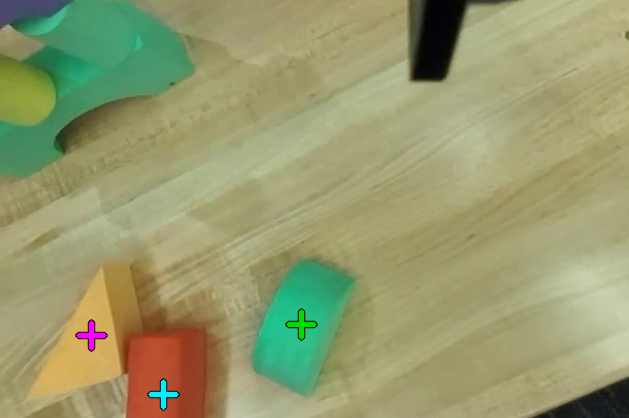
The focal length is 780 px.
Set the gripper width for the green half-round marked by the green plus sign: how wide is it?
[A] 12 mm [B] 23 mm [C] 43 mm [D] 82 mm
C
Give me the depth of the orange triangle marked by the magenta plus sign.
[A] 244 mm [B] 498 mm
B
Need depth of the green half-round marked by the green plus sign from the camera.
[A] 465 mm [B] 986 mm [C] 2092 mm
A
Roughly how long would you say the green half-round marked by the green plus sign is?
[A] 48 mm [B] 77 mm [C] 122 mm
B
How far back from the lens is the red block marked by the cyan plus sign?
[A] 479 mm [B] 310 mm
A
